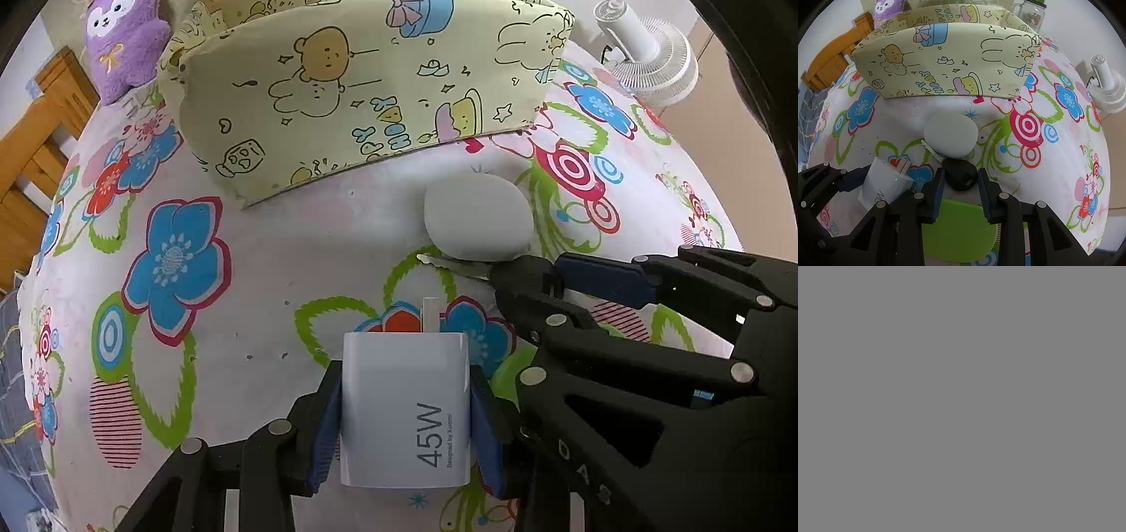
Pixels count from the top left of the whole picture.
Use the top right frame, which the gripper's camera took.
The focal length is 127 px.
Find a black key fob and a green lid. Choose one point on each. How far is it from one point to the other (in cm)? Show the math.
Black key fob: at (960, 174), depth: about 11.8 cm
Green lid: at (960, 229), depth: about 10.0 cm
Offset in the image plane: about 5.4 cm
Depth offset = 11.8 - 10.0 = 1.8 cm
Straight-line distance = sqrt(offset in the image plane^2 + depth offset^2) = sqrt(5.4^2 + 1.8^2) = 5.7 cm
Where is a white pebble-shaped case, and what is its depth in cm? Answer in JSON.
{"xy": [951, 135], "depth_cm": 12.3}
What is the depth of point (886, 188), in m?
0.096
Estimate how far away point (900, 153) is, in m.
0.135
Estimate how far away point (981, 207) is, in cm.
10.8
